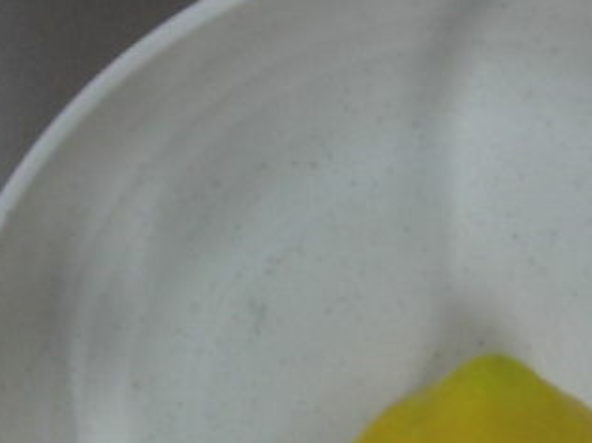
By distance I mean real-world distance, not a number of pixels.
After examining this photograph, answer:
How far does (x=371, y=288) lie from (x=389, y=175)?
23 mm

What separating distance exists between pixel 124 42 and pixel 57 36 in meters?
0.012

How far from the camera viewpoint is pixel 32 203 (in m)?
0.147

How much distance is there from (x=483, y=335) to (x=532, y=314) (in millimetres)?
11

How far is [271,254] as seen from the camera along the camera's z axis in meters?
0.168

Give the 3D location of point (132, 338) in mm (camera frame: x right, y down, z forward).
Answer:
(-31, 23, 173)

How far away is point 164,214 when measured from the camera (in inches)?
6.48

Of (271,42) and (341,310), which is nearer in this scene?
(271,42)

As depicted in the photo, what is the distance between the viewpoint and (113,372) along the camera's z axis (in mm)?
174

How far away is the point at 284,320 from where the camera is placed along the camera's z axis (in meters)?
0.172

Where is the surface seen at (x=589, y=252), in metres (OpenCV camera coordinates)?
(0.057, 0.006, 0.164)

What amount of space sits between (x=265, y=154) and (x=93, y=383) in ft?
0.185

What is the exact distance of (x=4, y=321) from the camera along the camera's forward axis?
158mm

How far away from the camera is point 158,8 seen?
0.162m

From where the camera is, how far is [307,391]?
0.176 meters

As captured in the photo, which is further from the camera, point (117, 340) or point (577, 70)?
point (117, 340)

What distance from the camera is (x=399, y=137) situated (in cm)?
16.0

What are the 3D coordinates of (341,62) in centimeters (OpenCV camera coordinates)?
(0.8, -2.8, 15.3)

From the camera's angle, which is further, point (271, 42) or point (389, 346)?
point (389, 346)

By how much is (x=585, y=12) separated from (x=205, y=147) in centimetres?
7.0
